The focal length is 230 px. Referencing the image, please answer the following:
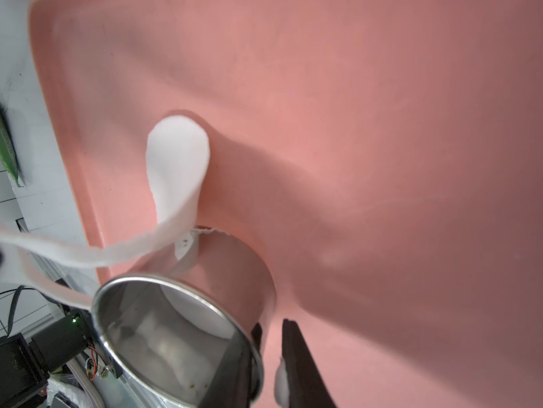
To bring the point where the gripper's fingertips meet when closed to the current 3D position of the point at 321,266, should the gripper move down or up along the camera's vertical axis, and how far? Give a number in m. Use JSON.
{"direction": "up", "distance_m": 0.025}

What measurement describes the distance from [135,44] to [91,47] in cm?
4.3

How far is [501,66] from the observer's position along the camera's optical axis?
5.4 cm

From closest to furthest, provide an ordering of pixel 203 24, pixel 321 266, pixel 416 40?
pixel 416 40 < pixel 203 24 < pixel 321 266

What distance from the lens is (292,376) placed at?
0.218 feet

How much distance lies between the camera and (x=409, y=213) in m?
0.075

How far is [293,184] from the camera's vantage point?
0.089 metres

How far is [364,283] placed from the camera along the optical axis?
0.313 feet

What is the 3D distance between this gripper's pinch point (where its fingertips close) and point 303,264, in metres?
0.031

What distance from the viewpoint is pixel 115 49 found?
11.1 centimetres

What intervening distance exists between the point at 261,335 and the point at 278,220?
44mm

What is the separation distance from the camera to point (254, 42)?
0.076 meters

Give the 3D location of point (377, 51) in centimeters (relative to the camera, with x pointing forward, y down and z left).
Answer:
(6.2, -3.8, -2.9)

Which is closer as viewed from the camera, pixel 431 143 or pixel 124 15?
pixel 431 143

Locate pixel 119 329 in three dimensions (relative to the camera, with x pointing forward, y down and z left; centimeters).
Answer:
(10.8, 5.6, 7.3)

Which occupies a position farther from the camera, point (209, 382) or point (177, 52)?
point (209, 382)

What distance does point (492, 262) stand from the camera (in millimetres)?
68

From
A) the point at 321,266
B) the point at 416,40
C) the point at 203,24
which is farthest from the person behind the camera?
the point at 321,266

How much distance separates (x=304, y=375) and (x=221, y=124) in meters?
0.086

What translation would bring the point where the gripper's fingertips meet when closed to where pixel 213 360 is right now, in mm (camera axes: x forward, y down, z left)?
(24, 26, 30)

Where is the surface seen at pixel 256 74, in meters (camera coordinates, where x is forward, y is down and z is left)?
(0.079, -0.042, 0.005)

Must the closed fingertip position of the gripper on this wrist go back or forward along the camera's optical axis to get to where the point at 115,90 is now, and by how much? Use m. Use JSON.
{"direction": "forward", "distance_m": 0.028}

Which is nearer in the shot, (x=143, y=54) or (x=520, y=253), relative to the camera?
(x=520, y=253)

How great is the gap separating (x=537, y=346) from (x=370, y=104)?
84 mm

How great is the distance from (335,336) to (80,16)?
0.200 m

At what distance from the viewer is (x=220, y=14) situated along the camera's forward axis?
0.257 ft
